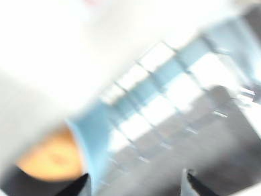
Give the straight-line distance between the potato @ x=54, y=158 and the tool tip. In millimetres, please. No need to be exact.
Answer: 79 mm
